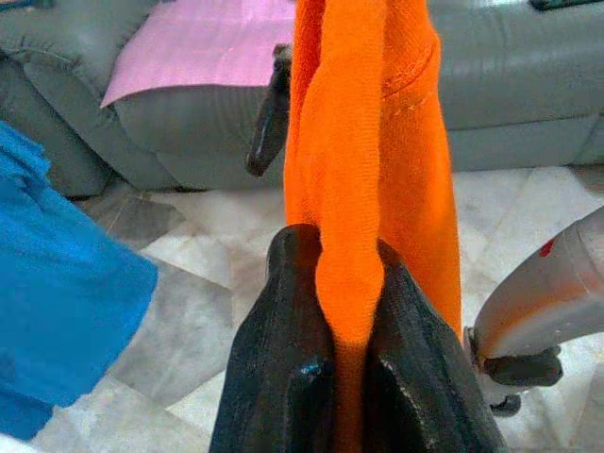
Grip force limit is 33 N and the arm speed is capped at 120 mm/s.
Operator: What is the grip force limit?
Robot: 33 N.
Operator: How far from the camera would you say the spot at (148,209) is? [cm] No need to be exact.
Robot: Somewhere near 115cm.
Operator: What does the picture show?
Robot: A dark gripper and a hanging orange cloth in front of a grey sofa with a pink cloth on it, with blue fabric at the left and a pale rounded object at the right on a tiled floor.
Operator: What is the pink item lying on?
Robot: The grey sofa.
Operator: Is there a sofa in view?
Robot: Yes, there is a sofa at the back.
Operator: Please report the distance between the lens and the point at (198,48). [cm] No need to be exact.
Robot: Estimated at 83cm.
